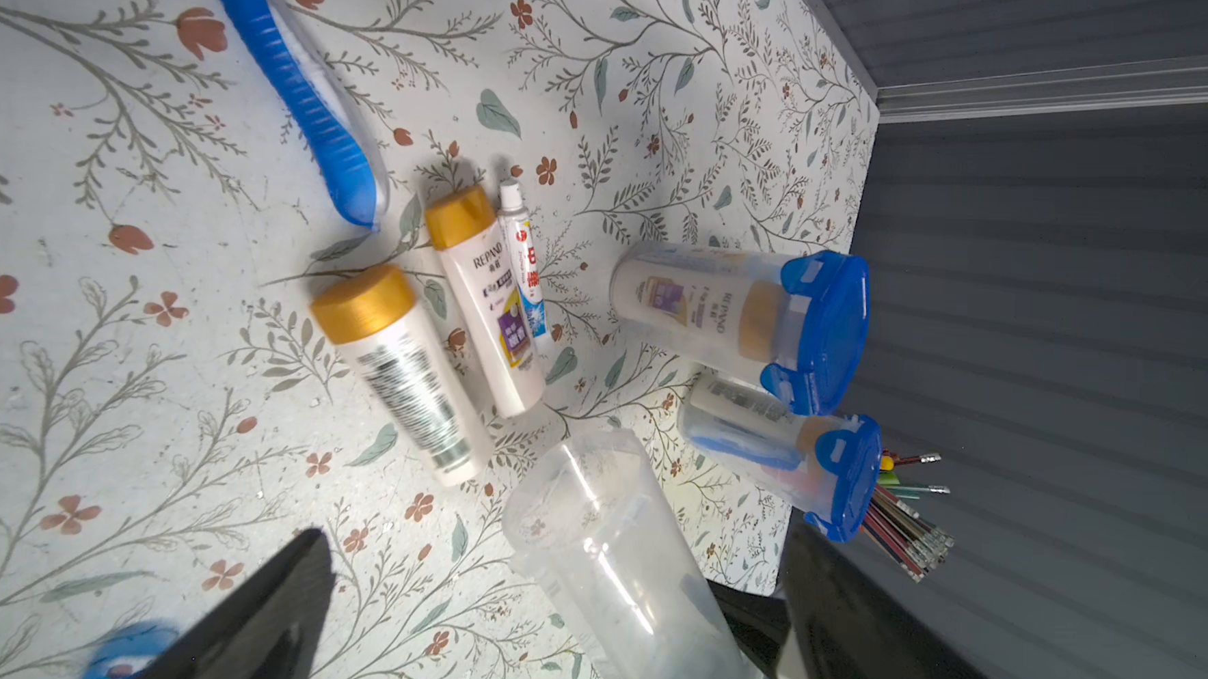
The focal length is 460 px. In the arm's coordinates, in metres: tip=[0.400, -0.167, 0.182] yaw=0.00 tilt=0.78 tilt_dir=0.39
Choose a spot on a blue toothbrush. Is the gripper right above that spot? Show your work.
Blue toothbrush: at (344, 147)
Going straight down, the gripper lands at: (314, 353)
Gap right in the picture: about 0.014 m
Gap up in the picture: about 0.085 m
Picture right, in the arm's axes = (cos(yaw), sin(yaw)) = (cos(0.00), sin(0.00)) = (1.000, 0.000)
Picture up, in the arm's axes = (-sin(yaw), cos(yaw)) = (0.000, 1.000)
Move = gap right * picture right + gap up * picture up = 0.014 * (1.000, 0.000) + 0.085 * (0.000, 1.000) = (0.014, 0.085) m
Target = tip + move = (0.400, -0.167) + (0.014, 0.085) = (0.414, -0.082) m
Length of the move = sqrt(0.014^2 + 0.085^2) = 0.086 m
Lined up (within 0.02 m)? 0.086 >= 0.02, so no
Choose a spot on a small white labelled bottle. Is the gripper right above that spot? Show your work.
Small white labelled bottle: at (371, 313)
Going straight down, the gripper lands at: (314, 353)
Gap right in the picture: about 0.013 m
Gap up in the picture: about 0.023 m
Picture right, in the arm's axes = (cos(yaw), sin(yaw)) = (cos(0.00), sin(0.00)) = (1.000, 0.000)
Picture up, in the arm's axes = (-sin(yaw), cos(yaw)) = (0.000, 1.000)
Move = gap right * picture right + gap up * picture up = 0.013 * (1.000, 0.000) + 0.023 * (0.000, 1.000) = (0.013, 0.023) m
Target = tip + move = (0.400, -0.167) + (0.013, 0.023) = (0.413, -0.144) m
Length of the move = sqrt(0.013^2 + 0.023^2) = 0.026 m
Lined up (within 0.02 m)? 0.026 >= 0.02, so no
